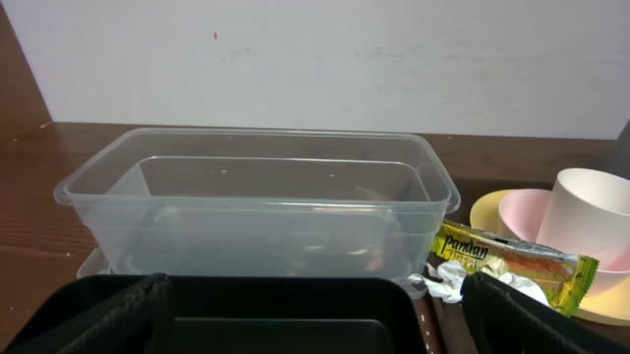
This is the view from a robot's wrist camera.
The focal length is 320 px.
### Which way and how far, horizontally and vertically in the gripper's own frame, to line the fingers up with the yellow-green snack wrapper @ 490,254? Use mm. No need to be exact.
right by 151 mm and down by 110 mm

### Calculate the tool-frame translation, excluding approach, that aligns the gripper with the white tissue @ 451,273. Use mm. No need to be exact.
right by 114 mm and down by 120 mm

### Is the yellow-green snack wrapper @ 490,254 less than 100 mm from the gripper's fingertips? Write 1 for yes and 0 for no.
0

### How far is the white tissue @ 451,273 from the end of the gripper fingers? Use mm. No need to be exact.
~214 mm

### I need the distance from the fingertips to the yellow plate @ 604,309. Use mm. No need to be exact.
~309 mm

